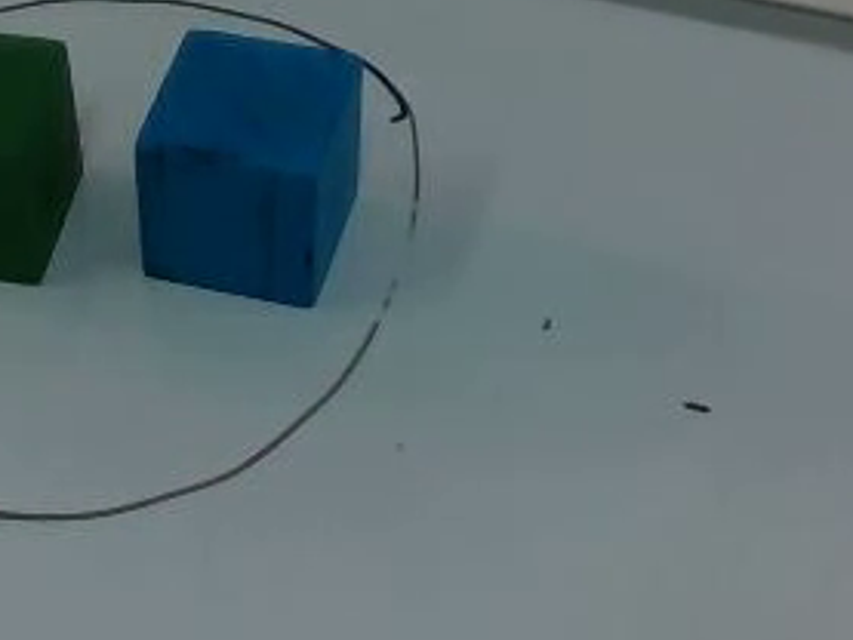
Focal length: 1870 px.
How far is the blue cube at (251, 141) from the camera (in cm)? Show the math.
Physical span: about 6.9 cm
Edge pixels: (222, 291), (272, 40)
Span in the image = sqrt((272 - 222)^2 + (291 - 40)^2) = 256 px
Depth = focal length * physical span / span in the image = 1870 * 6.9 / 256 = 50.4 cm
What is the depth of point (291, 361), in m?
0.500
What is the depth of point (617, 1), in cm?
59.3
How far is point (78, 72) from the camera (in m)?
0.584
